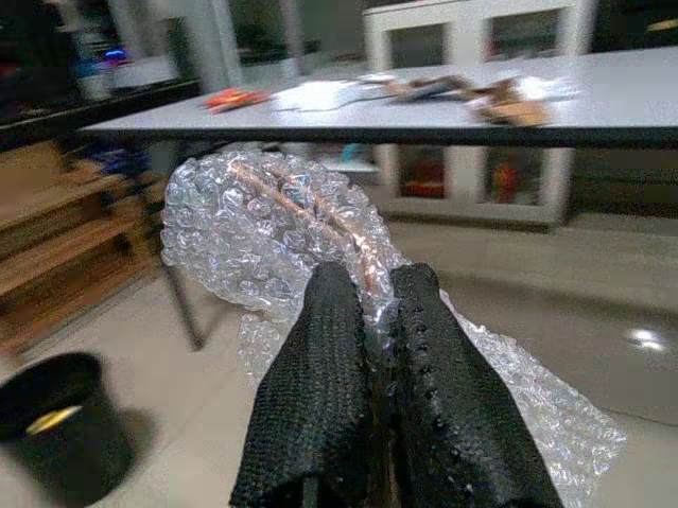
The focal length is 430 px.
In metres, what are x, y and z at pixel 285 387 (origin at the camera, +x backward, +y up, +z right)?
(-0.062, -0.019, -0.008)

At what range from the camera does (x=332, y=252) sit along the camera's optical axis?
11.3 cm

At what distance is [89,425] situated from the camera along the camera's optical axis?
0.875 m

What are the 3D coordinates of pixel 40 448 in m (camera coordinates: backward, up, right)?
(-0.828, -0.376, -0.578)

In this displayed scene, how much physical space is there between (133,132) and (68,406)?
666mm

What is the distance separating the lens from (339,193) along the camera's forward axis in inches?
4.94

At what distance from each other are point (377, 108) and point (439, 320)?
77.4 cm

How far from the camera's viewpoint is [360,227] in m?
0.116

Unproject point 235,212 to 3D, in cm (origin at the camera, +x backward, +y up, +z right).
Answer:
(-12.4, 1.2, -3.0)

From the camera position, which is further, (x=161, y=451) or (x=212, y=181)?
(x=161, y=451)

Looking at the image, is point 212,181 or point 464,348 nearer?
point 464,348

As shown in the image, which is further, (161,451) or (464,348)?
(161,451)

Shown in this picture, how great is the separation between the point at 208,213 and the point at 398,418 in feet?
0.276

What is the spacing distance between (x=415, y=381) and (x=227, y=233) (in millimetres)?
79

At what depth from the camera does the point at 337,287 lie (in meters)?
0.080

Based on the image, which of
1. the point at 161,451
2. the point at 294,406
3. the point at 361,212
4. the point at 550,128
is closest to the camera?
the point at 294,406

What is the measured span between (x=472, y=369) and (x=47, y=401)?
1.205 meters

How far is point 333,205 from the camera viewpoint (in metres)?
0.122

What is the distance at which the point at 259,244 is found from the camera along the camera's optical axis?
0.121 metres

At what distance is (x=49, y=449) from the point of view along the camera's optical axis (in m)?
0.836

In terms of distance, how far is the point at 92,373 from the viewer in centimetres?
98.9

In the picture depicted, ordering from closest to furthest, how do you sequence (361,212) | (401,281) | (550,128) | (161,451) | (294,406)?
(294,406)
(401,281)
(361,212)
(550,128)
(161,451)

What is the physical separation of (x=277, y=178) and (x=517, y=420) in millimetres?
92
